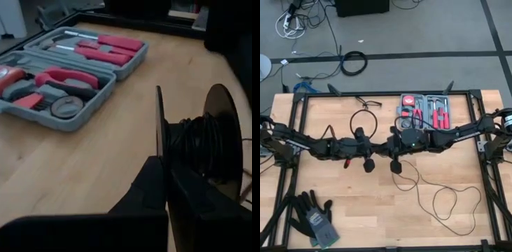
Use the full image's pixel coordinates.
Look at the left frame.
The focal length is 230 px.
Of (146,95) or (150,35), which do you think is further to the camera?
(150,35)

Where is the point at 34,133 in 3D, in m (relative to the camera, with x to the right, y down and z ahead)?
(-0.112, 0.009, 0.289)

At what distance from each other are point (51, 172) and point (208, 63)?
0.33 meters

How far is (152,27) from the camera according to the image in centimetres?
51.7

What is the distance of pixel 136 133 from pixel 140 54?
174mm

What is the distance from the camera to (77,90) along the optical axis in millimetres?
317

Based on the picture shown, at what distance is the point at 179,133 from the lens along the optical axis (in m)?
0.12

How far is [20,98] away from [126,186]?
7.38 inches

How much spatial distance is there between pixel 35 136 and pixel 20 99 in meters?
0.06

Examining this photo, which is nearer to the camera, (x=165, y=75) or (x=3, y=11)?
(x=165, y=75)

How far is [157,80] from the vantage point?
372mm

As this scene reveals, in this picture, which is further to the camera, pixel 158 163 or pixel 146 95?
pixel 146 95

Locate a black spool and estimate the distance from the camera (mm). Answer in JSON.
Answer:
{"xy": [204, 143], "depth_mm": 122}

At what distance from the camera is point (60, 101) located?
0.30m

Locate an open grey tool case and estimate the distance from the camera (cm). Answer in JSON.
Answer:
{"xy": [53, 74], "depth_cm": 35.4}

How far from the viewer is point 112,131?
0.943ft

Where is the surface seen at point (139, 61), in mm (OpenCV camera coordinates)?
(25, -115, 401)

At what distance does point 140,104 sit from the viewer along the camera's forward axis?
32.6cm

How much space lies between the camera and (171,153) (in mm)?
115
